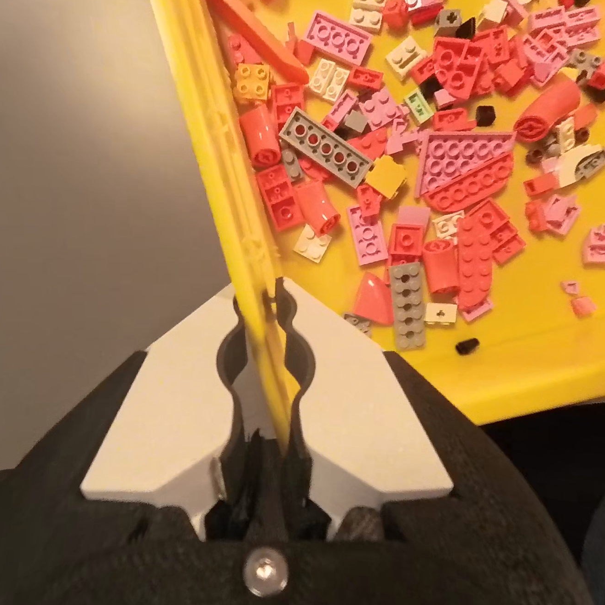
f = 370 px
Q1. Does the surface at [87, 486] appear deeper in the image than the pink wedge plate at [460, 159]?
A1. No.

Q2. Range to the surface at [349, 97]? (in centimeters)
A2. 19.7

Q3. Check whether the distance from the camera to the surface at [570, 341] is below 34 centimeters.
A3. Yes.

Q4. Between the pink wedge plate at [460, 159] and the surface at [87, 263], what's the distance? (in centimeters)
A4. 21.3

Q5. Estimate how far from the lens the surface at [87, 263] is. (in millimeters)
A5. 207

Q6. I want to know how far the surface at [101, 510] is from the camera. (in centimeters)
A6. 5.7

